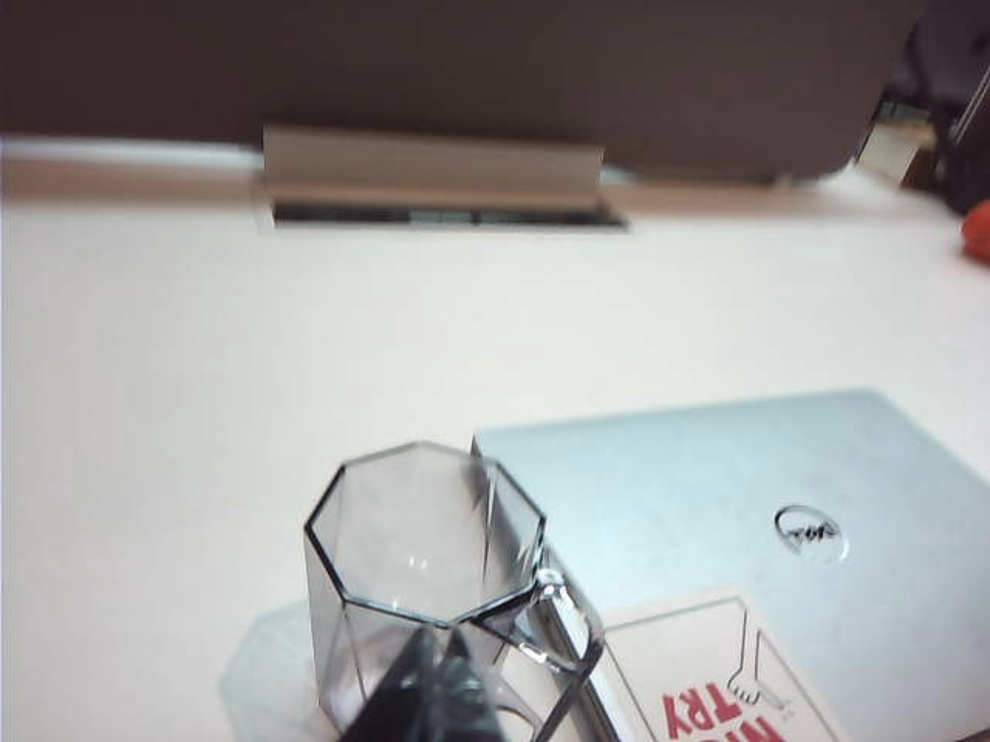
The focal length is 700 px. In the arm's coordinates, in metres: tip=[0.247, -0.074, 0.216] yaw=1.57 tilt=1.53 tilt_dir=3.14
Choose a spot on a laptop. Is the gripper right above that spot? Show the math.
Laptop: at (744, 540)
Going straight down, the gripper lands: below the image
Gap right in the image ≈ 0.158 m
Gap up in the image ≈ 0.215 m
Image right, in the arm's axes = (cos(yaw), sin(yaw)) = (cos(1.57), sin(1.57)) = (0.001, 1.000)
Image up, in the arm's axes = (-sin(yaw), cos(yaw)) = (-1.000, 0.001)
Move = gap right · image right + gap up · image up = 0.158 · (0.001, 1.000) + 0.215 · (-1.000, 0.001) = (-0.215, 0.158) m
Target = tip + move = (0.247, -0.074) + (-0.215, 0.158) = (0.032, 0.084) m
Length of the move = √((-0.215)² + 0.158²) = 0.267 m
Lined up (within 0.02 m)? 0.267 ≥ 0.02, so no
